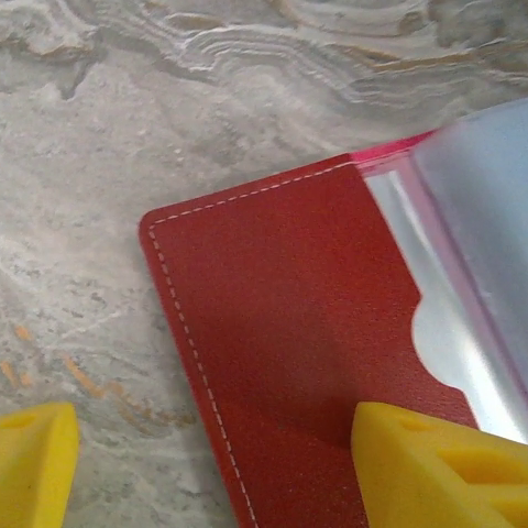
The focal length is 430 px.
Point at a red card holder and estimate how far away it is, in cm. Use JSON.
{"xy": [287, 290], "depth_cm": 10.4}
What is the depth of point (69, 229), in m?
0.108
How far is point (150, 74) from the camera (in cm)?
11.8
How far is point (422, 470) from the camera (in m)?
0.063
